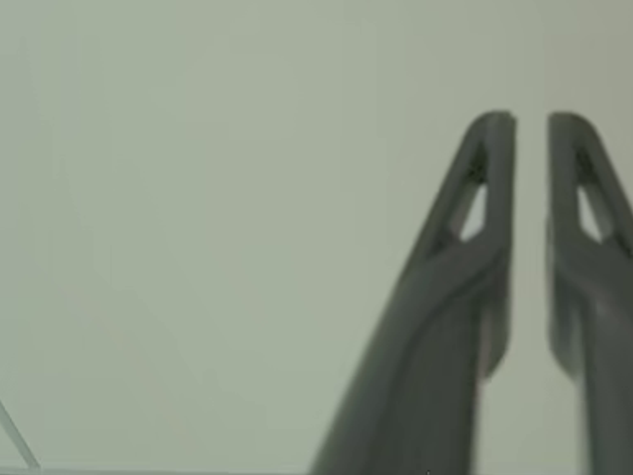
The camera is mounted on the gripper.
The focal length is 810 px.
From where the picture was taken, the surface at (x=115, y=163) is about 95.7 centimetres away.
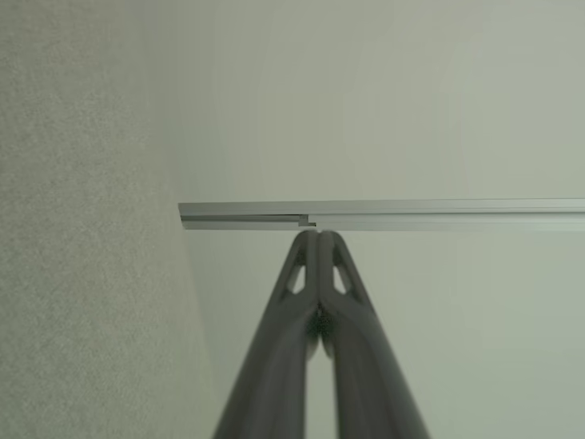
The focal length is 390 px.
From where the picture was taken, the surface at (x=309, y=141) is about 57.0 centimetres away.
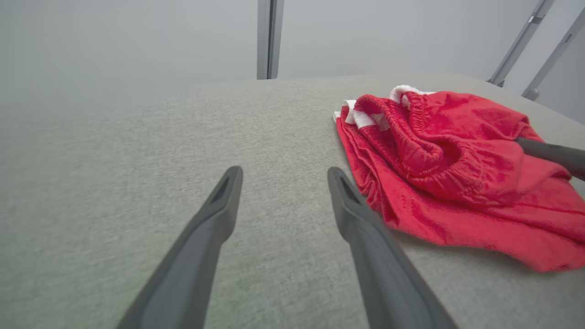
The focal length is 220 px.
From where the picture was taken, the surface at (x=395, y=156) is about 16.4 centimetres away.
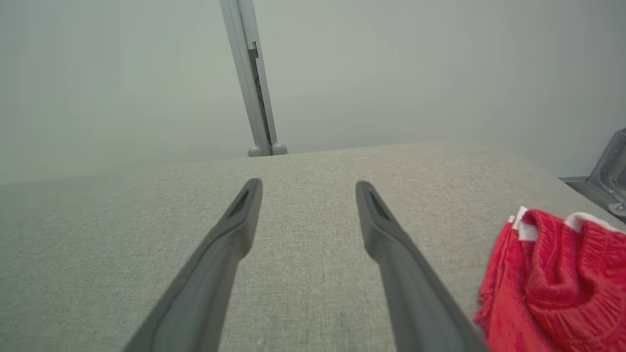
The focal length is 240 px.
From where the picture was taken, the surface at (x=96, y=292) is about 18.8 centimetres away.
